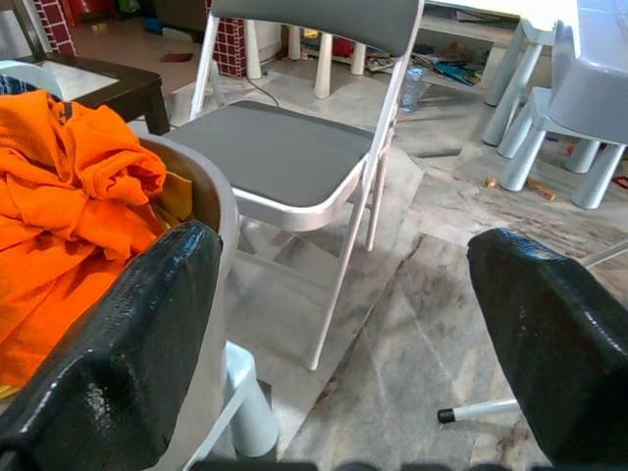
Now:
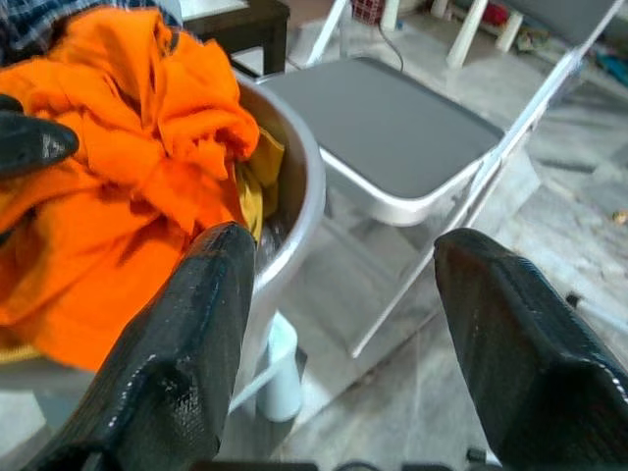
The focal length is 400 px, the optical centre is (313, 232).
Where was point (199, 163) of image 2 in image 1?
[121, 196]
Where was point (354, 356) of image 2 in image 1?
[314, 369]
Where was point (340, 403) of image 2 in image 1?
[315, 417]
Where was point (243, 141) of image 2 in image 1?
[153, 173]
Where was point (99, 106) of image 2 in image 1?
[19, 170]
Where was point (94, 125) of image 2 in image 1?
[18, 186]
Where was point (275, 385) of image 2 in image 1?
[246, 413]
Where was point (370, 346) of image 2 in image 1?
[325, 356]
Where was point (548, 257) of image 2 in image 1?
[448, 231]
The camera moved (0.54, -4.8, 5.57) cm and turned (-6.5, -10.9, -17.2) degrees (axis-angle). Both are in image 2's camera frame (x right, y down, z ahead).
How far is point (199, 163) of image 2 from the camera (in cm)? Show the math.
In image 1: (121, 196)
Lens distortion: small
With the camera's turn undone = (121, 196) rotated by (6.5, 10.9, 17.2) degrees = (228, 112)
Parallax in y = 112 - 163 = -51 px
Pixels from centre = 112 - 232 = -120 px
Depth = (focal length * move down - pixels from centre * move ahead) / parallax = (400 * (-4.8) - (-120) * 5.57) / (-51) = (-1920 - (-668.4)) / (-51) = -1251.6 / (-51) = 24.5 cm
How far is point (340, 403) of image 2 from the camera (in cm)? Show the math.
In image 1: (315, 417)
Lens distortion: small
With the camera's turn undone = (315, 417) rotated by (6.5, 10.9, 17.2) degrees = (343, 370)
Parallax in y = 370 - 403 = -33 px
Pixels from centre = 370 - 232 = 138 px
Depth = (focal length * move down - pixels from centre * move ahead) / parallax = (400 * (-4.8) - 138 * 5.57) / (-33) = (-1920 - 768.66) / (-33) = -2688.66 / (-33) = 81.5 cm
